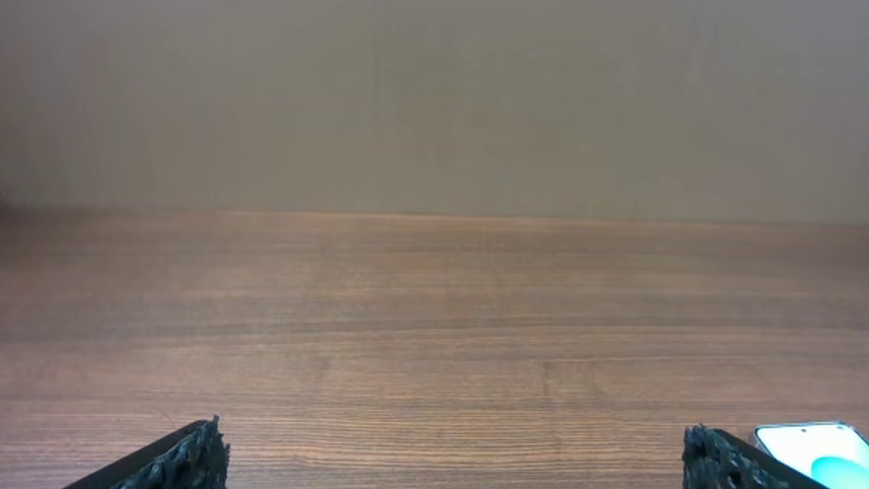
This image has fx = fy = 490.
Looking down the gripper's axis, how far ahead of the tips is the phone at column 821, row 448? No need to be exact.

Roughly 161 mm.

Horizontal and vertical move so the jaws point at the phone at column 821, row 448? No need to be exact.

Right 228 mm; down 164 mm.

